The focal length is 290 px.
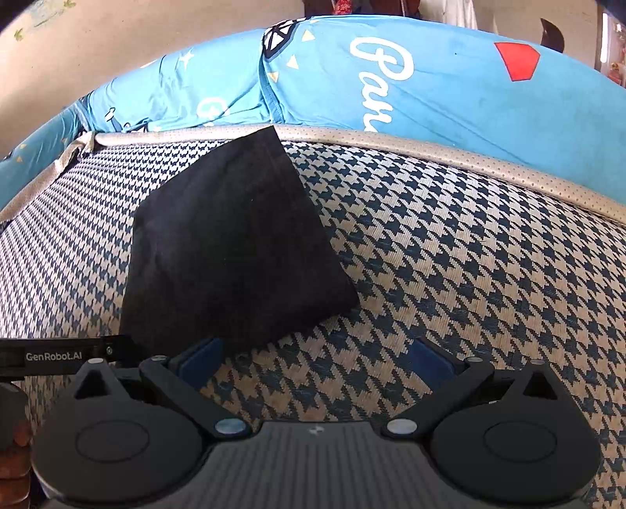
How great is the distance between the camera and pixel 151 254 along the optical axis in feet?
0.812

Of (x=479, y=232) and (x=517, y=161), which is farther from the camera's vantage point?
(x=517, y=161)

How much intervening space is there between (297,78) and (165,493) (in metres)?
0.436

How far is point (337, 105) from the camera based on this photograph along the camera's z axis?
1.133ft

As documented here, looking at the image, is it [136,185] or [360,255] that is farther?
[136,185]

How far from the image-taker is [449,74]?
0.854ft

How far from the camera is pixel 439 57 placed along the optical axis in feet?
0.832

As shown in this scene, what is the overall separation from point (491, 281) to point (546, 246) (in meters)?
0.084

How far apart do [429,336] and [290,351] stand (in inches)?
3.69

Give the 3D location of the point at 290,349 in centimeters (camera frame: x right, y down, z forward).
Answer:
(-1.7, 5.2, 19.2)

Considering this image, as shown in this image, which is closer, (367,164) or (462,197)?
(462,197)

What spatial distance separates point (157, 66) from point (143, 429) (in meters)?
0.664

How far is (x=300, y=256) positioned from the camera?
0.200 meters

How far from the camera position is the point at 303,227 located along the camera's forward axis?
21.0cm

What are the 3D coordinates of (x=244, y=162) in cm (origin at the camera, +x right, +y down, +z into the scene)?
(-6.7, -10.3, 25.5)

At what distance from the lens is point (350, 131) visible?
1.120 feet

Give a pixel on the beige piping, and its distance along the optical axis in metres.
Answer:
(390,140), 0.322 metres

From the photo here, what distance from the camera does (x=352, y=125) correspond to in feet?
1.164
